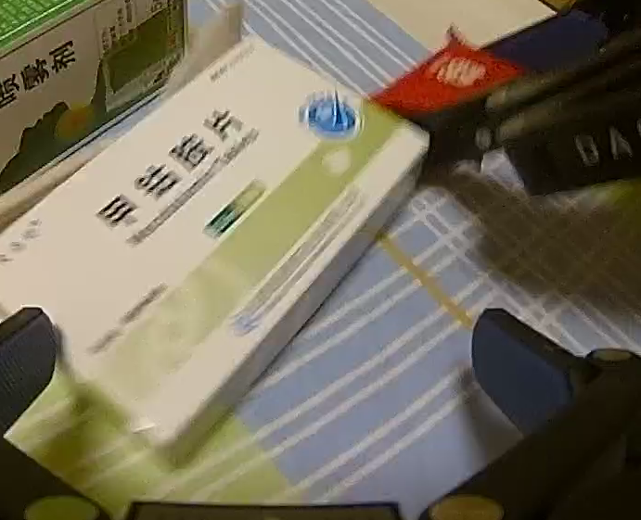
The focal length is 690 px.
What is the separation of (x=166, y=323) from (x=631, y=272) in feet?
0.483

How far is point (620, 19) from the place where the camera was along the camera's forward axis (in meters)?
0.179

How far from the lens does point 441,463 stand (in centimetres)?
17.1

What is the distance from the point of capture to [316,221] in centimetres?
16.3

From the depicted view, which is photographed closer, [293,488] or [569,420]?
[569,420]

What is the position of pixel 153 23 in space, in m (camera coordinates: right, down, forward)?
(-0.053, -0.074, 0.206)

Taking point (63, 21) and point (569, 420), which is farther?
point (63, 21)

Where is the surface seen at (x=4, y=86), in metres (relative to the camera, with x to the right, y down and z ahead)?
(-0.088, -0.046, 0.174)

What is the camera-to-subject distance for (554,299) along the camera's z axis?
7.95 inches

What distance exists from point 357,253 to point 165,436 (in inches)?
2.90

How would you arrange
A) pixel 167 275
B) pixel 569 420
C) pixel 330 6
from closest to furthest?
pixel 569 420, pixel 167 275, pixel 330 6

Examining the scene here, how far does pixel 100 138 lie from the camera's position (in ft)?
0.718

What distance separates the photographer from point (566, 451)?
0.077 m

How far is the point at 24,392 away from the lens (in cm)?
11.9

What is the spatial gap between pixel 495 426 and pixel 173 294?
91mm

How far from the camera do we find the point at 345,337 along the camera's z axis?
0.620 feet

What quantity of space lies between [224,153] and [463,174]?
91 millimetres

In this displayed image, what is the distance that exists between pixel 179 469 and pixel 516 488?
110 mm

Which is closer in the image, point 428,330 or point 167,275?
point 167,275

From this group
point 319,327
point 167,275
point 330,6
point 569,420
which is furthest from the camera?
point 330,6

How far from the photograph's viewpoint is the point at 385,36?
26.6 centimetres

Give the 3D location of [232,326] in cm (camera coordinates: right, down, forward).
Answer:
(-1.9, 1.5, 14.9)

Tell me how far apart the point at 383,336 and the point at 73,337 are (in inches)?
3.32
